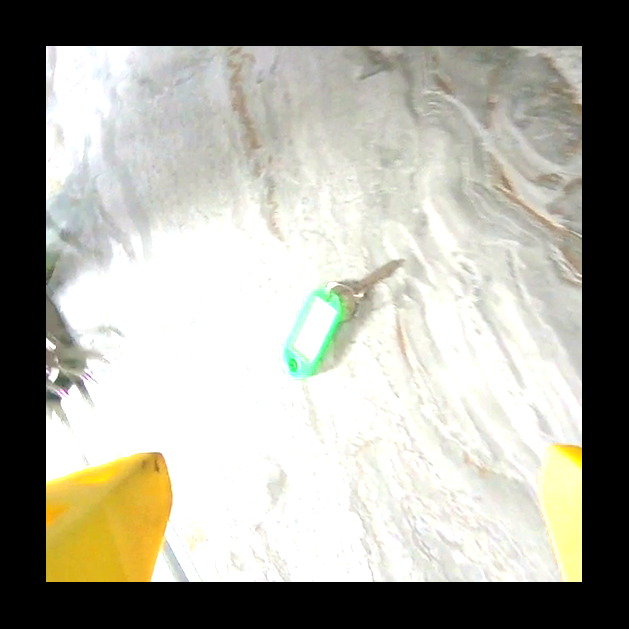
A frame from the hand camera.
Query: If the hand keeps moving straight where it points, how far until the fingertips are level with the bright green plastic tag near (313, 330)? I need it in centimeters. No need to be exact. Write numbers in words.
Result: thirteen centimetres
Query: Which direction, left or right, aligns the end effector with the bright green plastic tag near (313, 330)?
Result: left
